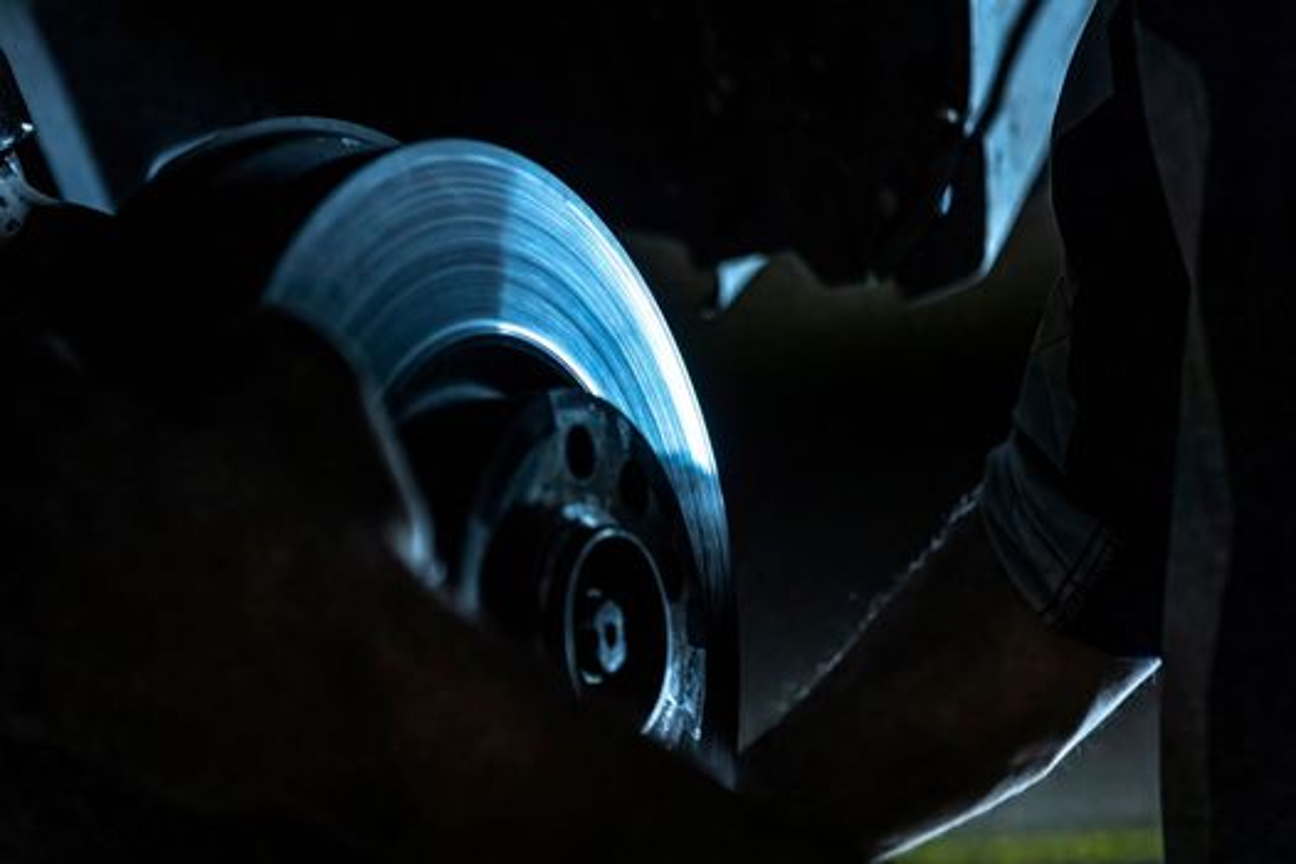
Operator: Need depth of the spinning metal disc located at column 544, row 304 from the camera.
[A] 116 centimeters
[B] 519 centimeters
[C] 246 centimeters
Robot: [A] 116 centimeters
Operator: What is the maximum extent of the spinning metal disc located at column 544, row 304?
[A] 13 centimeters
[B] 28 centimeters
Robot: [B] 28 centimeters
